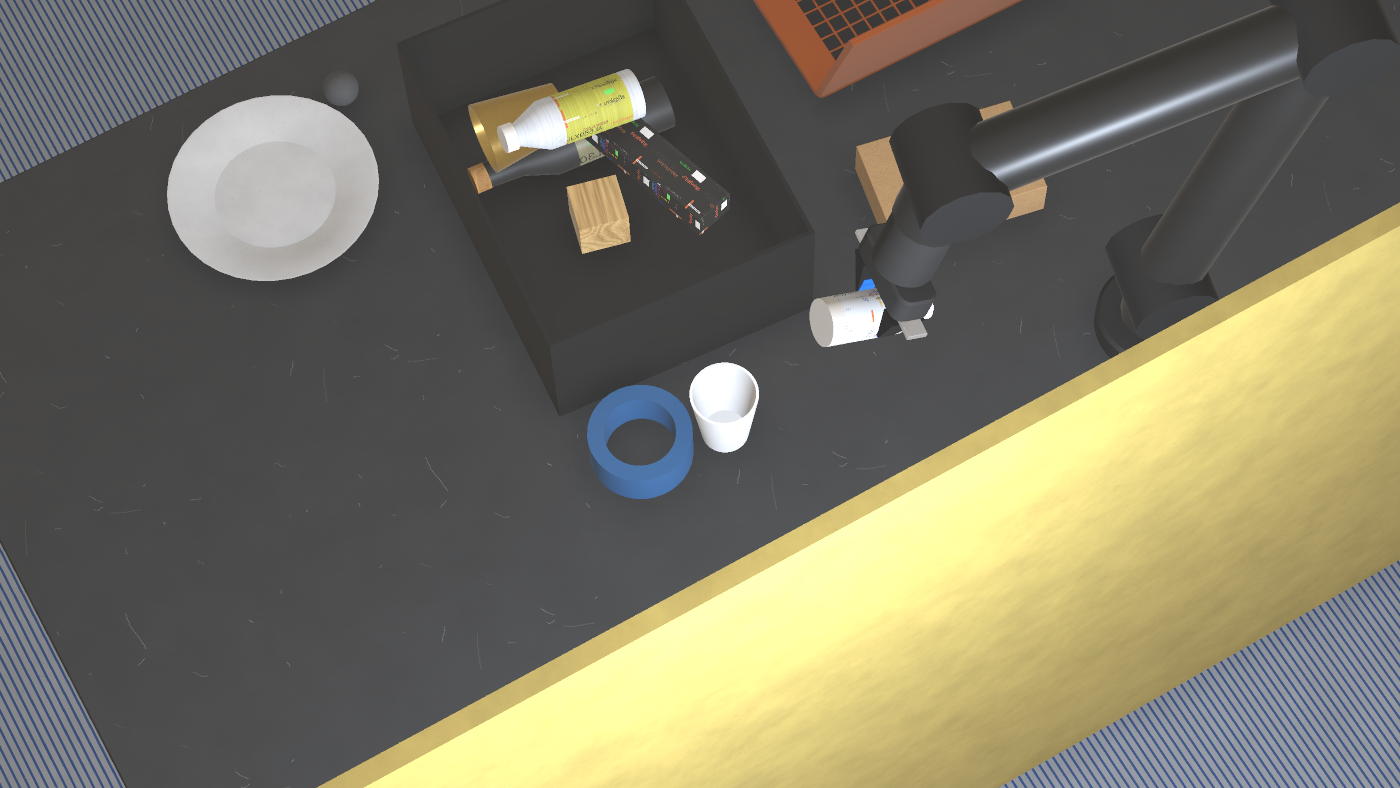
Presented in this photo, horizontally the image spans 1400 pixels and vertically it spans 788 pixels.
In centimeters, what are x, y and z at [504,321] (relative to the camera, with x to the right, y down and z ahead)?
(-21.1, -7.8, 327.0)

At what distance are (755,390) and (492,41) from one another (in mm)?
503

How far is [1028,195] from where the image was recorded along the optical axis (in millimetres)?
3275

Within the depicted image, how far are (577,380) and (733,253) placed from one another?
0.830 ft

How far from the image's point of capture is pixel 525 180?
3340mm

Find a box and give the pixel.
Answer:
(664, 173)

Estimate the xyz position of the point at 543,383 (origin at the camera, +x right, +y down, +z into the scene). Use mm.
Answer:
(-167, -11, 3233)

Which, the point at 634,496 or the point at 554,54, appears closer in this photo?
the point at 634,496

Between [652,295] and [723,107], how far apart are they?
21.7 centimetres

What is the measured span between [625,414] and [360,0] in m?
1.253

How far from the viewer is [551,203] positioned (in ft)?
10.915

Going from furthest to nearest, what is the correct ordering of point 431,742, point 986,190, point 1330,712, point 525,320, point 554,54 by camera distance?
point 1330,712, point 554,54, point 525,320, point 986,190, point 431,742

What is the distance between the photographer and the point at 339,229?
330.8cm

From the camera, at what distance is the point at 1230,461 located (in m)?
3.102

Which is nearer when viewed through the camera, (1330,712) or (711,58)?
(711,58)

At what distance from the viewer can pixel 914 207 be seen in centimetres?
283.3

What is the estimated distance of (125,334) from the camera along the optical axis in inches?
128.80

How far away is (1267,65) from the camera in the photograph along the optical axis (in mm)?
2744
